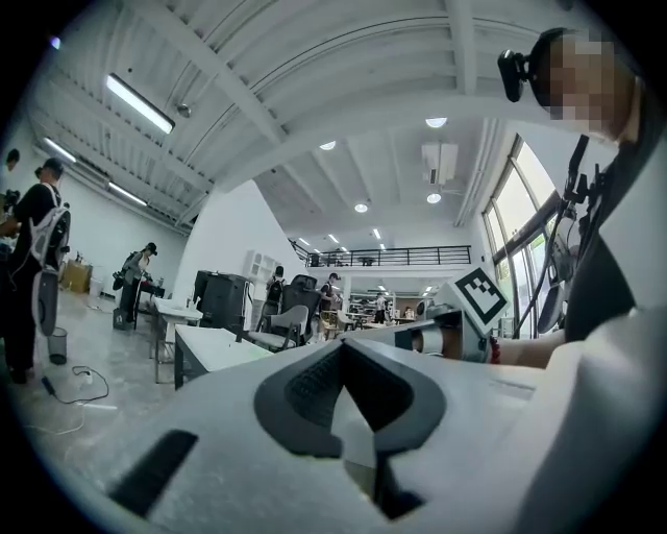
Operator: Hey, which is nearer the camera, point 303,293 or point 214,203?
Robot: point 303,293
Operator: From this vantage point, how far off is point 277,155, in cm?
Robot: 149
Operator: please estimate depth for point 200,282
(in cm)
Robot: 193
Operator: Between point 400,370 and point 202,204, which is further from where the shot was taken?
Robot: point 202,204
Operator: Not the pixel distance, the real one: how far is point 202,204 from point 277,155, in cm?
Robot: 190
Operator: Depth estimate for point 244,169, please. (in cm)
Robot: 173
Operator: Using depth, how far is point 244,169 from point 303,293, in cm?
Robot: 181
